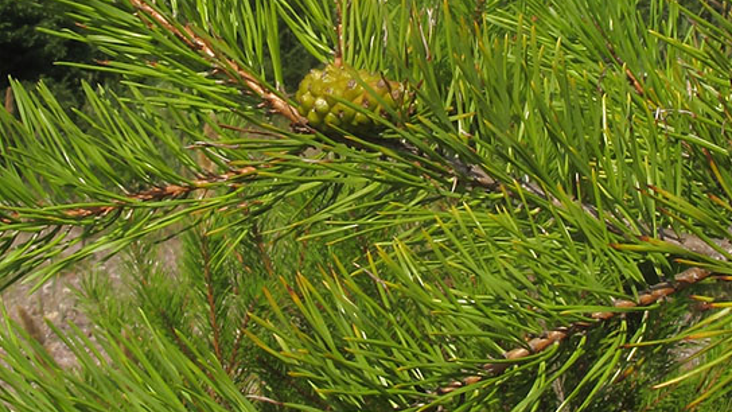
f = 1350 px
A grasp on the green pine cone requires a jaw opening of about 23 mm.
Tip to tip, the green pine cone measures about 39 mm.
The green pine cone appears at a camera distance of 486 mm.
